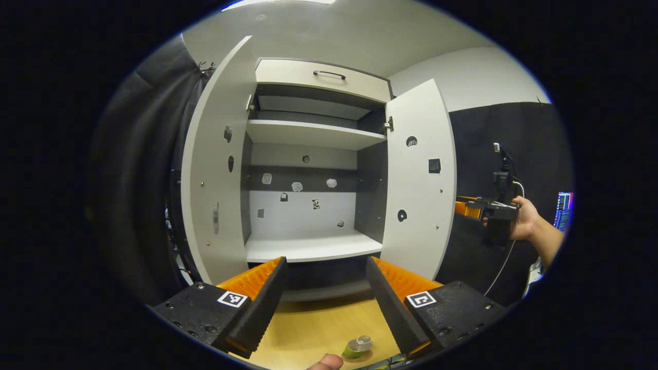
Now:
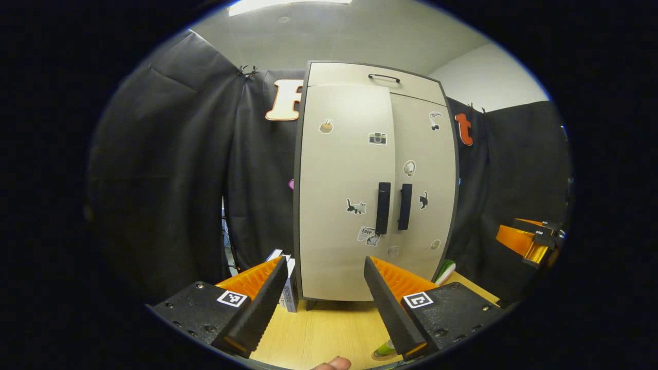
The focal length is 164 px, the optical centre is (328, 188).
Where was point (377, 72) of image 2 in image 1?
[324, 69]
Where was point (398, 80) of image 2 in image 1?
[343, 77]
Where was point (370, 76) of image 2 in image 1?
[315, 72]
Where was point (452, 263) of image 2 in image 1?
hidden
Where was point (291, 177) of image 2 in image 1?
hidden
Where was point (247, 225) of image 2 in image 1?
hidden
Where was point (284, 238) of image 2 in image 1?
hidden
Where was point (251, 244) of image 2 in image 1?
hidden
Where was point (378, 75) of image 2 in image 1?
[323, 72]
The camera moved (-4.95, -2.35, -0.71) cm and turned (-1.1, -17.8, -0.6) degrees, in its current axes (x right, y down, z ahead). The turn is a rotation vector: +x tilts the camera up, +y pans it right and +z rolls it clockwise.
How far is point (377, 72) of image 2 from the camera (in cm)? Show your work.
In image 1: (324, 69)
Lens distortion: too large to triangulate
Estimated depth ≈ 41.4 cm
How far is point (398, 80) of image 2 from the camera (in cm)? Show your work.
In image 1: (343, 77)
Lens distortion: too large to triangulate
Estimated depth ≈ 40.7 cm
